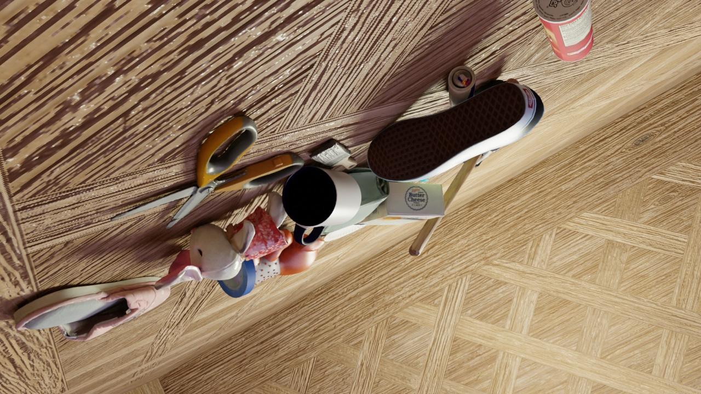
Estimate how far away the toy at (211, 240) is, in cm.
67.2
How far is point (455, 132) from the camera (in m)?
0.618
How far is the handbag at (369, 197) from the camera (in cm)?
82.7
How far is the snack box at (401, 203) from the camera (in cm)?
92.2
